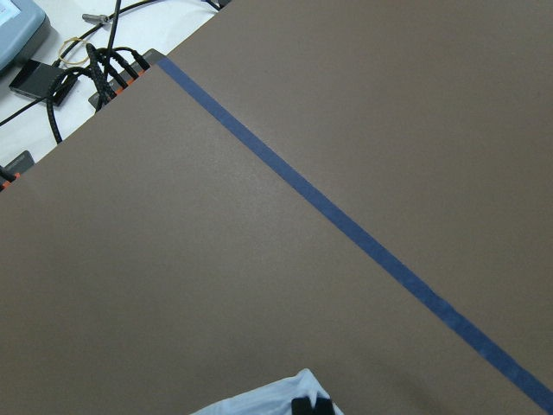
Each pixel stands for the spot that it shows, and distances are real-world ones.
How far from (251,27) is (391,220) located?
0.198 metres

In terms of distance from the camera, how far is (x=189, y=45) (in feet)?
1.083

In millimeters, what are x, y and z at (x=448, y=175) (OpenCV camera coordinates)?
(109, -20, 256)

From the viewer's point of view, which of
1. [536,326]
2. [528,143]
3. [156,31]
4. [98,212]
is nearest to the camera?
[536,326]

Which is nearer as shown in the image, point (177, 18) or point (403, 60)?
point (403, 60)

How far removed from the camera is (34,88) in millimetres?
465

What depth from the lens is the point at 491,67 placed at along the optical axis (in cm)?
28.1

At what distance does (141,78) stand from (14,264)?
0.168 m

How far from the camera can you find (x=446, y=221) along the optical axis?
244 mm

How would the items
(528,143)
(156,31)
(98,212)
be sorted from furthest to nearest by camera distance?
(156,31), (98,212), (528,143)

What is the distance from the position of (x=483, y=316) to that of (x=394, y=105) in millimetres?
148

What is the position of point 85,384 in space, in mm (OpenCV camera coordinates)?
(-115, 107, 239)

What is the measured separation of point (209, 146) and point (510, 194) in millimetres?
201

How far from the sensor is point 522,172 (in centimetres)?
24.9

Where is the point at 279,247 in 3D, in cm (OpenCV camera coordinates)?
(0.1, 2.6, 25.4)

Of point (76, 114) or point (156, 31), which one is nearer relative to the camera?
point (76, 114)

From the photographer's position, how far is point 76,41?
49.5 centimetres

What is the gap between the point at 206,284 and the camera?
251mm

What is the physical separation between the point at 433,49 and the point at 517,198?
12.5cm

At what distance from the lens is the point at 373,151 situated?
0.884 feet

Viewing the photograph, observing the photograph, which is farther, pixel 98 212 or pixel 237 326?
pixel 98 212

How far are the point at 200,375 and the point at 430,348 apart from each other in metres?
0.130

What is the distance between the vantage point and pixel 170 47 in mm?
473
